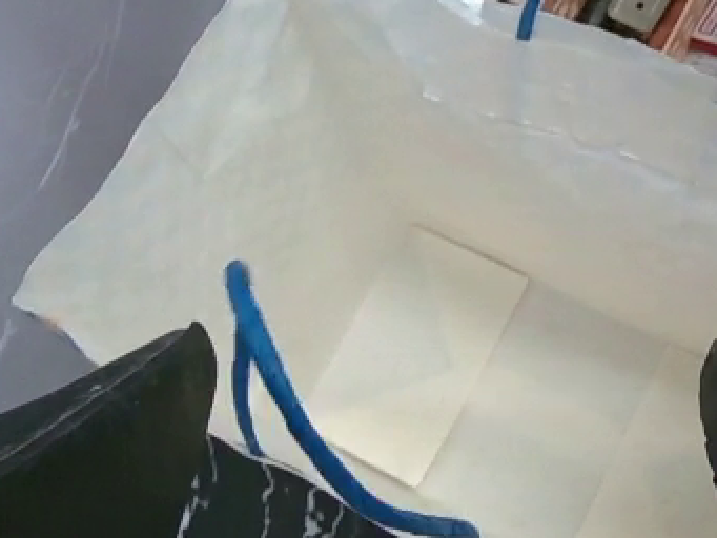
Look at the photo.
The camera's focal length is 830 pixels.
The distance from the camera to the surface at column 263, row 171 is 41.5cm.
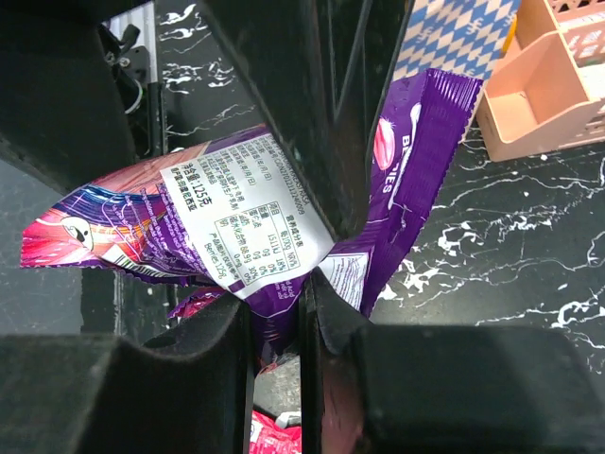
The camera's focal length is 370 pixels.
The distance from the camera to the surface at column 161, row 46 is 57.4cm.
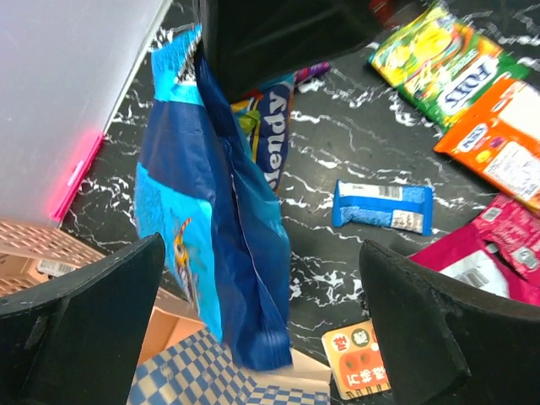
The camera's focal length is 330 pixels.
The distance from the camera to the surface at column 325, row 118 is 48.7cm.
